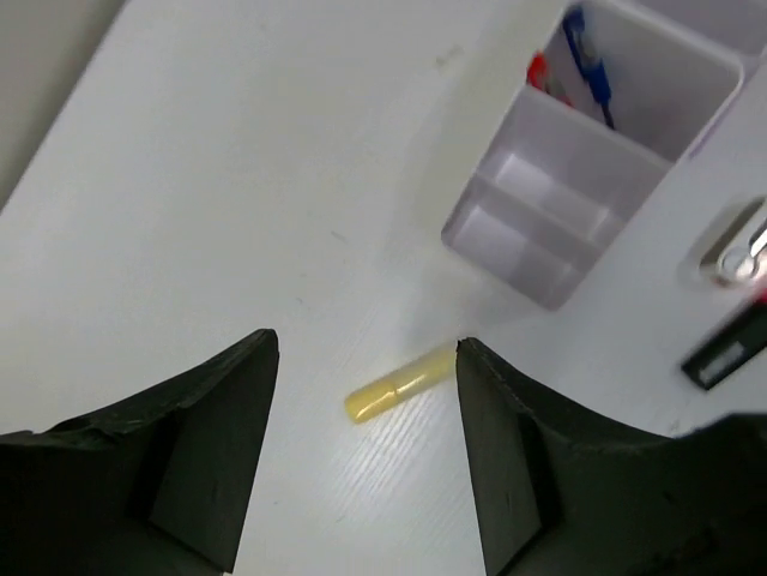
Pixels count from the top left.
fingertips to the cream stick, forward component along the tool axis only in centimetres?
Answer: About 10.2 cm along the axis.
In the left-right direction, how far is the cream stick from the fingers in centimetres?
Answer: 2.0 cm right or so.
